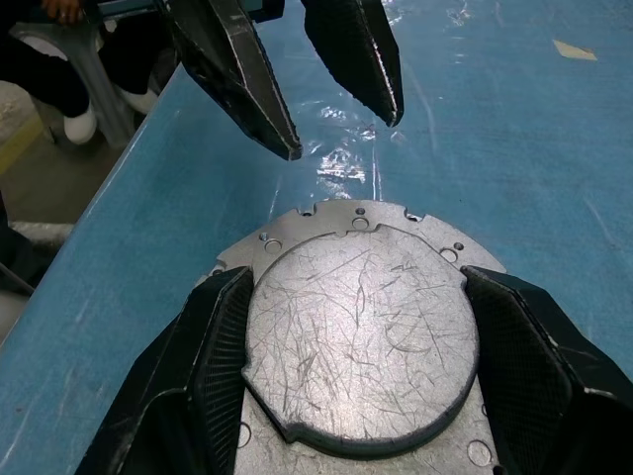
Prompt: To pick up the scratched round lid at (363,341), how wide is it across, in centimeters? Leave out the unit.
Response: 5.0

